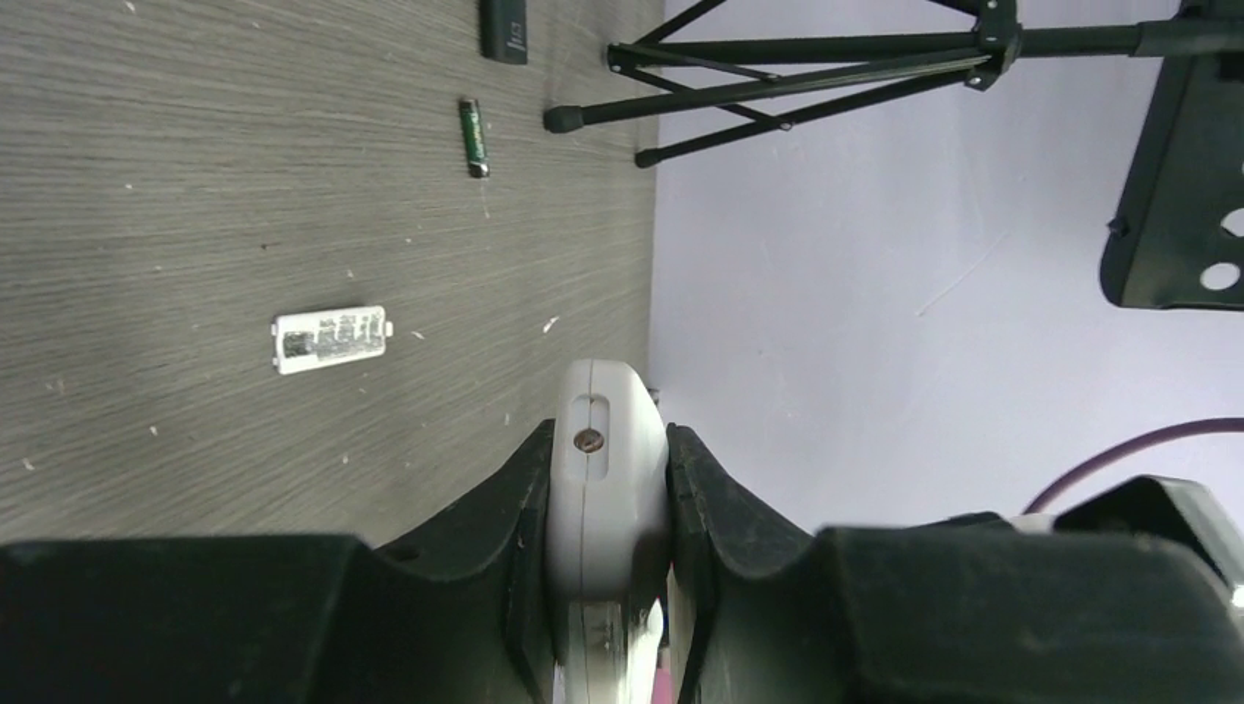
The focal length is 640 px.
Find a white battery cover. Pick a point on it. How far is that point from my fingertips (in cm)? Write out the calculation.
Where the fingertips would meet: pixel (608, 431), depth ~ 14.9 cm
White battery cover: pixel (333, 338), depth ~ 27.6 cm
Forward = object depth - fingertip depth = 27.6 - 14.9 = 12.7 cm
Right of the fingertips ~ -12.3 cm
Down from the fingertips ~ -2.5 cm
Total distance = sqrt(forward**2 + right**2 + down**2) = sqrt(12.7**2 + (-12.3)**2 + (-2.5)**2) = 17.9 cm
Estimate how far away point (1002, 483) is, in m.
0.731
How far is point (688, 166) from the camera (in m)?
0.739
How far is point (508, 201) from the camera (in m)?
0.415
